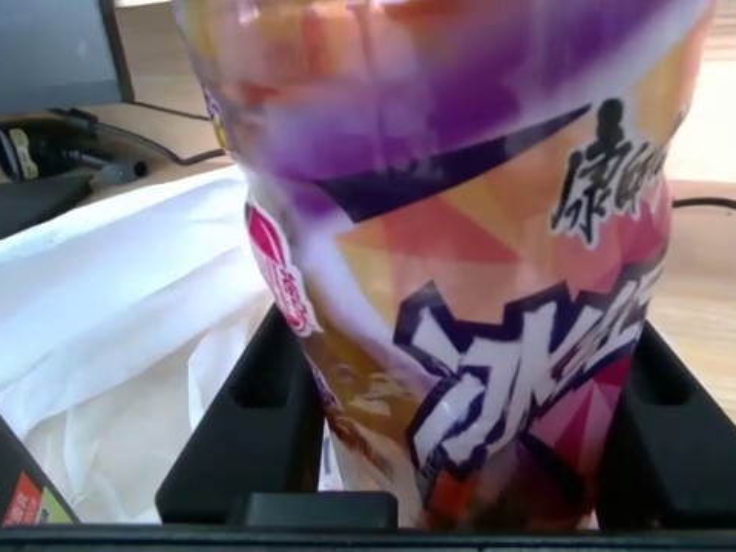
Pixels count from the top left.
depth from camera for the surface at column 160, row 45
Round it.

49 cm.

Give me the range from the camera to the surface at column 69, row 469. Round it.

21 cm.

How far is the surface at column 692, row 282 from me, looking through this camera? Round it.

26 cm.

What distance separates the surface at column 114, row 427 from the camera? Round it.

22 cm.

